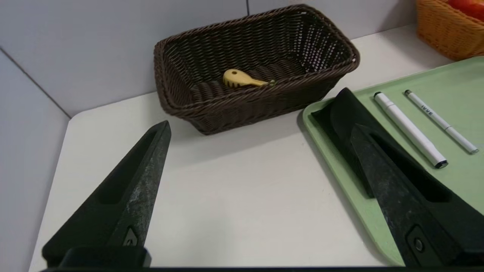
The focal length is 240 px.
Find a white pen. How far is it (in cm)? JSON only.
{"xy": [421, 141], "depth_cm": 34.5}
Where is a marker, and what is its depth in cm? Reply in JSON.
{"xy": [449, 129], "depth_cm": 35.8}
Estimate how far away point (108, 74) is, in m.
0.46
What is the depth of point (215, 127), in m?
0.40
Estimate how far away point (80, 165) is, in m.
0.42
